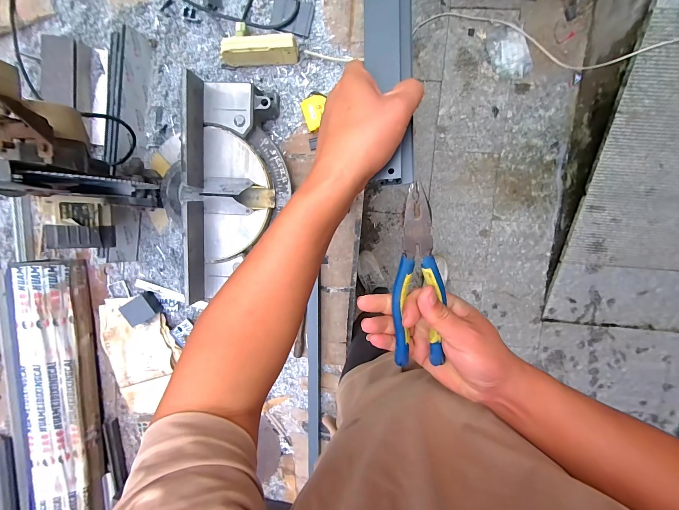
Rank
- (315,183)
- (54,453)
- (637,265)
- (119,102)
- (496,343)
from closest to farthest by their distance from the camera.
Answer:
(315,183) < (496,343) < (119,102) < (54,453) < (637,265)

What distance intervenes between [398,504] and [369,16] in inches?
17.23

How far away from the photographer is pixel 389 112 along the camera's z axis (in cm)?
25.8

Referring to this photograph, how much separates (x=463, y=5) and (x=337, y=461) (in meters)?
1.738

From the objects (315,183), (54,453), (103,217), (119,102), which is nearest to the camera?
(315,183)

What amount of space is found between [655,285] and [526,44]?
120.8cm

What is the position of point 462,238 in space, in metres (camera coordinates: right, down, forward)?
(0.576, -0.078, 1.388)

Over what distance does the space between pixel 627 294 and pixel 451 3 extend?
152.2cm

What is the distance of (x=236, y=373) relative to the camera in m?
0.256

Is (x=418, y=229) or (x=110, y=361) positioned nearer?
(x=418, y=229)

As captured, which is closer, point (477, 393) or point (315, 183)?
point (315, 183)

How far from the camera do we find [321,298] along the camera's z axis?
74.4cm

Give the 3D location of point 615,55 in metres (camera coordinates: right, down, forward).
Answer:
(1.054, -0.761, 1.138)

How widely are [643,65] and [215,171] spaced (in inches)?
57.08

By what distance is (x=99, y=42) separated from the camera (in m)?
0.706

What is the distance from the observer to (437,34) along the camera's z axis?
1.313m

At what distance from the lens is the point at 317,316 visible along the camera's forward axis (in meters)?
0.718

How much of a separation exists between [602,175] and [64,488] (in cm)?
199.6

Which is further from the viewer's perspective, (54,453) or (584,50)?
(584,50)

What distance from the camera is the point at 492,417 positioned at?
32.8 centimetres

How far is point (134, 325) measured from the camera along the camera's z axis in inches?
30.28

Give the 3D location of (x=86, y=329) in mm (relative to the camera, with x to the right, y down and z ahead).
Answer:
(-658, 193, 773)

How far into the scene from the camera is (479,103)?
1327 millimetres
